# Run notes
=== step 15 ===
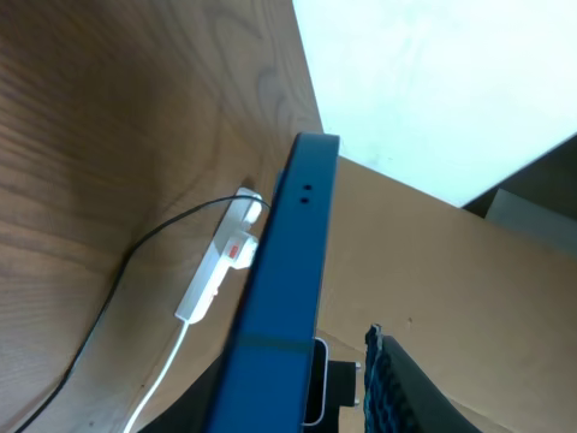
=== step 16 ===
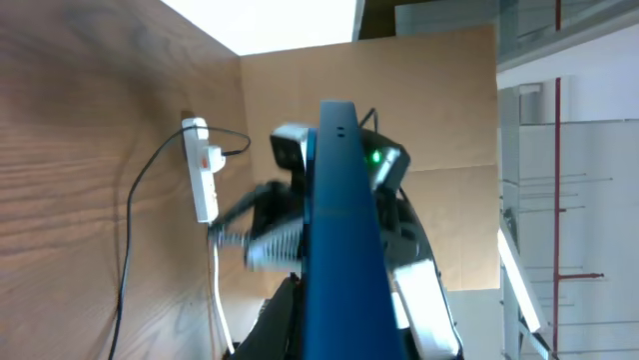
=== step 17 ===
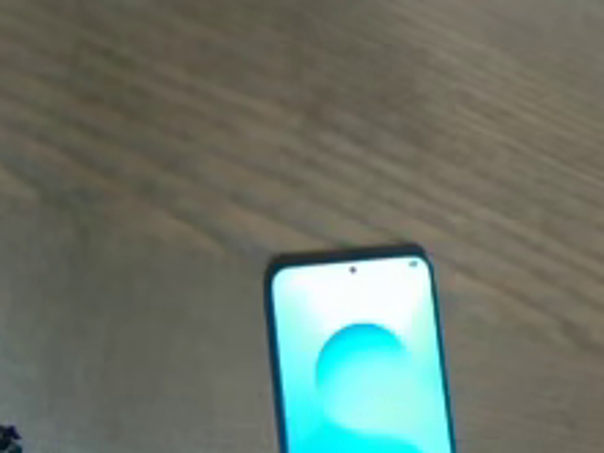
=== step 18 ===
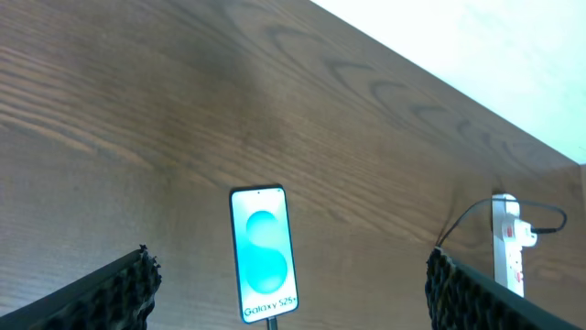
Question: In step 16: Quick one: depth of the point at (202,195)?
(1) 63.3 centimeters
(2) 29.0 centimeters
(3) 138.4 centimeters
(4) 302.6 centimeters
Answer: (1)

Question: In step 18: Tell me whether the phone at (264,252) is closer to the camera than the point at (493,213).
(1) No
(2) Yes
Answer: (2)

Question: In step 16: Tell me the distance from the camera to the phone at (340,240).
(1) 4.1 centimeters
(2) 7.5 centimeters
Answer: (2)

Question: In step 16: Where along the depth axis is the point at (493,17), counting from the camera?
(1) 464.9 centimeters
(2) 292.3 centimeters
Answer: (2)

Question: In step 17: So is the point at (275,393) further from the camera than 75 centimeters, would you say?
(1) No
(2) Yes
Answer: (1)

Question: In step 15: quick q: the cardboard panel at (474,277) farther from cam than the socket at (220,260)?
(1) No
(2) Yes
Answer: (2)

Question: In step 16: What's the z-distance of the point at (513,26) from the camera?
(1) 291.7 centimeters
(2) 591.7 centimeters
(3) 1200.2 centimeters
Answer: (1)

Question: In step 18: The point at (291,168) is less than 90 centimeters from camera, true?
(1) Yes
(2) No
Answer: (1)

